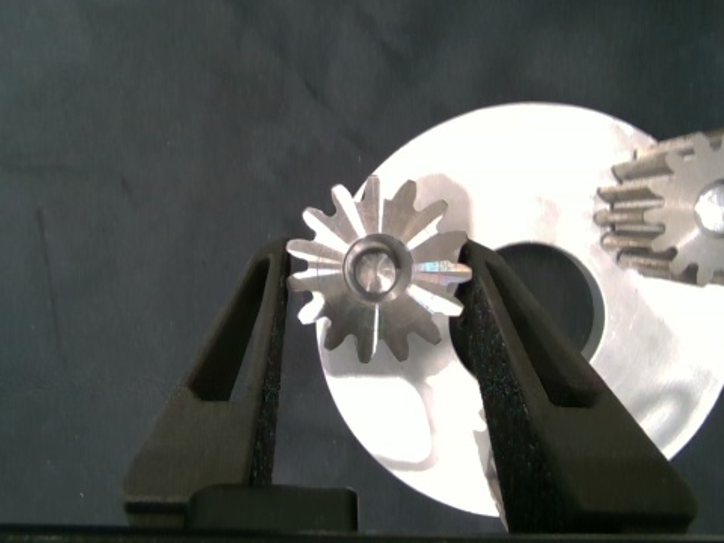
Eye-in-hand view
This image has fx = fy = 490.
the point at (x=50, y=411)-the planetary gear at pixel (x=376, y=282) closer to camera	the planetary gear at pixel (x=376, y=282)
